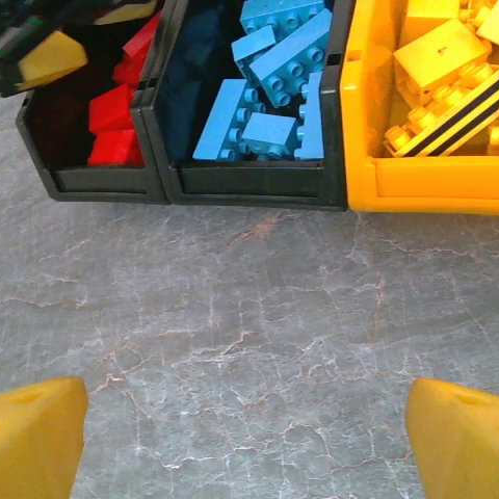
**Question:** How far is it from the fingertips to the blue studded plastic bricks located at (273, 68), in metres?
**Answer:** 0.235 metres.

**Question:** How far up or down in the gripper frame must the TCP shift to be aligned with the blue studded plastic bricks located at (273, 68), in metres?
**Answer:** The up/down move of the end effector in its own frame that lines it up with the blue studded plastic bricks located at (273, 68) is 0.061 metres up.

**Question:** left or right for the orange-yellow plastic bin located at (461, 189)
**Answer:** Right, no doubt.

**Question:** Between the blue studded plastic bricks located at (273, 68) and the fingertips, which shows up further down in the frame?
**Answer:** The fingertips are further down in the frame.

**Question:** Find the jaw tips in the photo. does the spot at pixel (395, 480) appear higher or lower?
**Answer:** The spot at pixel (395, 480) is lower in the photo.

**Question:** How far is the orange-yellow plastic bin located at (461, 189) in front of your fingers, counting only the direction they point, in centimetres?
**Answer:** The orange-yellow plastic bin located at (461, 189) is 11.5 centimetres ahead.

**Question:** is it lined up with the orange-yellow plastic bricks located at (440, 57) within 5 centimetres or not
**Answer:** no

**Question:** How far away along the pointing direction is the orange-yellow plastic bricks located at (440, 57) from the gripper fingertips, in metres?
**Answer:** 0.176 metres along the approach axis.

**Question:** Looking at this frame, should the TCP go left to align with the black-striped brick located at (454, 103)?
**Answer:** no

